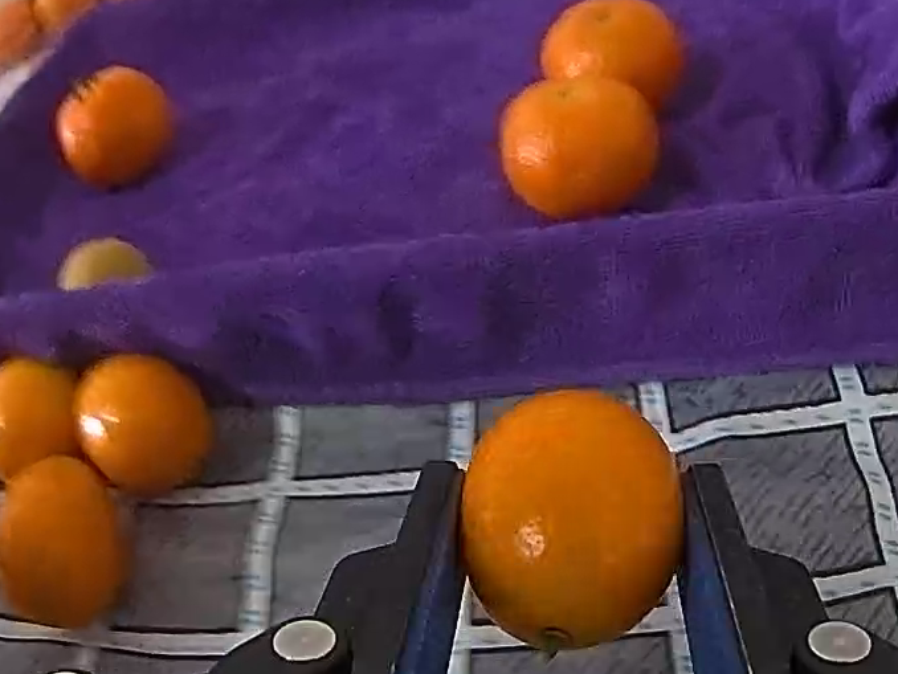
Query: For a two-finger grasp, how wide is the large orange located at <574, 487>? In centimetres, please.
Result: approximately 2.8 centimetres
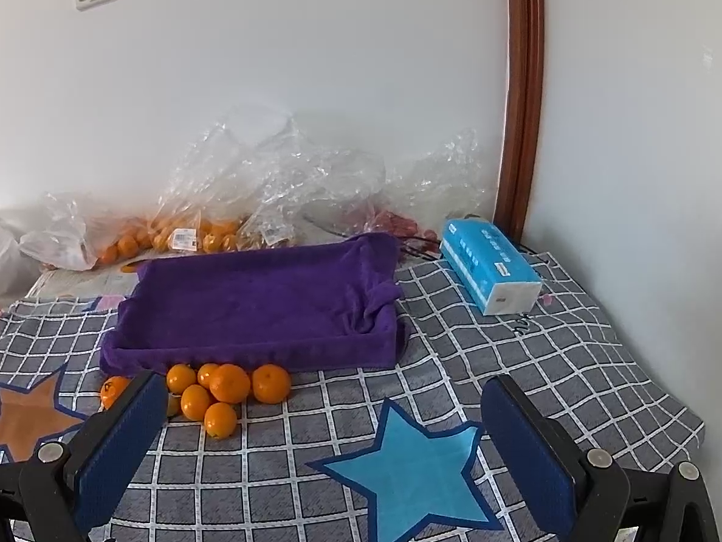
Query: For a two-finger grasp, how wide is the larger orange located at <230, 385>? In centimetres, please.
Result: approximately 4.2 centimetres
